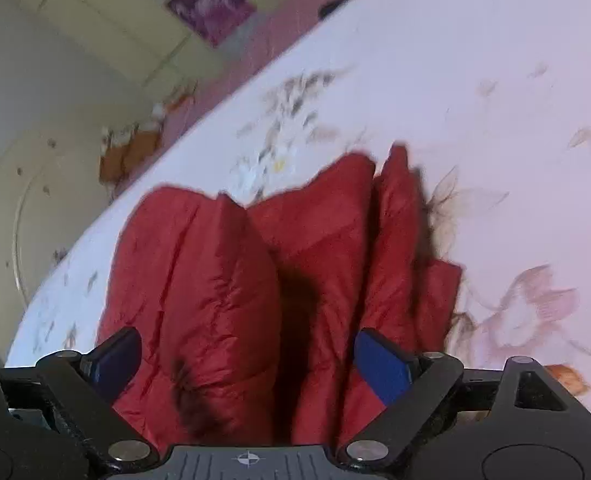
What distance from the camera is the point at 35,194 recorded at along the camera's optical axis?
1.55 m

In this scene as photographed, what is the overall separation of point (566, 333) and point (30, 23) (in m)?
2.89

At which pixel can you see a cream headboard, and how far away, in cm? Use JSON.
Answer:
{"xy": [32, 209], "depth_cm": 151.2}

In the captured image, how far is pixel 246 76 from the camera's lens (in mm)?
1568

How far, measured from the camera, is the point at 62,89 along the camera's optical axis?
1.96 meters

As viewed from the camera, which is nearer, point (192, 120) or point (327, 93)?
point (327, 93)

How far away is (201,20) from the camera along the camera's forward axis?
2.21 metres

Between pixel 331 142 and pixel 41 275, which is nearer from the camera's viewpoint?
pixel 331 142

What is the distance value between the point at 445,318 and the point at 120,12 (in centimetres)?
266.2

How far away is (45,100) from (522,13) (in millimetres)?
2284

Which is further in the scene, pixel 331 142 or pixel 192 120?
pixel 192 120

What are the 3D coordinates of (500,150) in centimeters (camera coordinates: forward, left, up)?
(24.4, -13.9, 5.9)

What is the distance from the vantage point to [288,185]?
404 millimetres

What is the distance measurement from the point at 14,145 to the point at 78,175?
1.236 ft

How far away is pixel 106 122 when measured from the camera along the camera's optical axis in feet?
6.90

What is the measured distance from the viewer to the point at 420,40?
369 mm

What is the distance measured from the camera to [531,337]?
0.18 meters

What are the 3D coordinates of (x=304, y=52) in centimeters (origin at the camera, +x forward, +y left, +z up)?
(55.4, -1.8, 27.5)

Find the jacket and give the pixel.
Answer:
(249,290)
